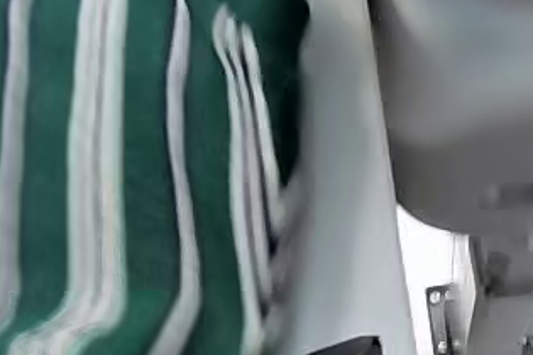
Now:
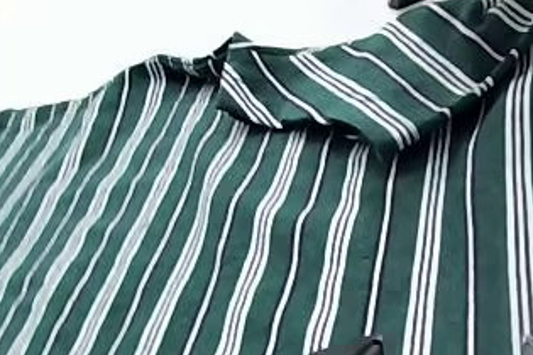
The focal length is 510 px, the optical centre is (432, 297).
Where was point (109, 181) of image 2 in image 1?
out of view
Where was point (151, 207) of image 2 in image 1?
out of view
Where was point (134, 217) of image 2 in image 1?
out of view
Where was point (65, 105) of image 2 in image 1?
out of view
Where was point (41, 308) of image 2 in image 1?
out of view
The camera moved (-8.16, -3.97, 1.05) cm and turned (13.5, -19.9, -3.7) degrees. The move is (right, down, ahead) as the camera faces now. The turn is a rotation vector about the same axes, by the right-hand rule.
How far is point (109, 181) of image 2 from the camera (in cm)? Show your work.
Match in image 1: out of view, so can't triangulate
Depth by eye ≈ 29.7 cm
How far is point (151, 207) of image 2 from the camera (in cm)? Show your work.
Match in image 1: out of view, so can't triangulate
Depth by eye ≈ 27.1 cm
